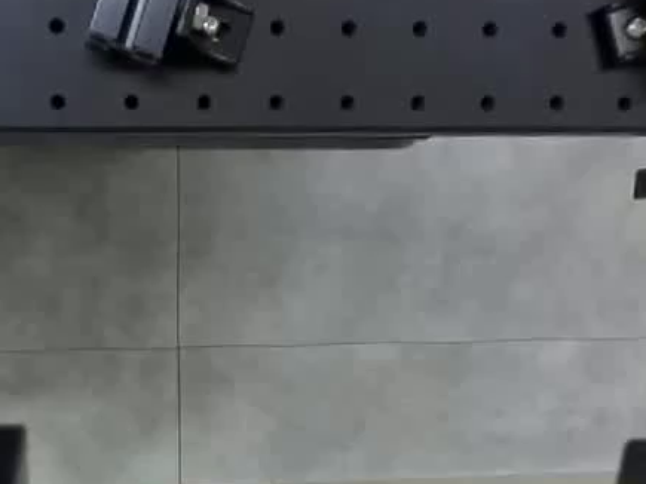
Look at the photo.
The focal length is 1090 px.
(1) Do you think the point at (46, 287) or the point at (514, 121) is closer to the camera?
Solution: the point at (514, 121)
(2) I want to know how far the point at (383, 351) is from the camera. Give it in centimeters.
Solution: 110.3 centimeters
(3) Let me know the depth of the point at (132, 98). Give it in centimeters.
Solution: 42.7 centimeters
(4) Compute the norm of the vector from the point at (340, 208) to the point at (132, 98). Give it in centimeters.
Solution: 66.7 centimeters
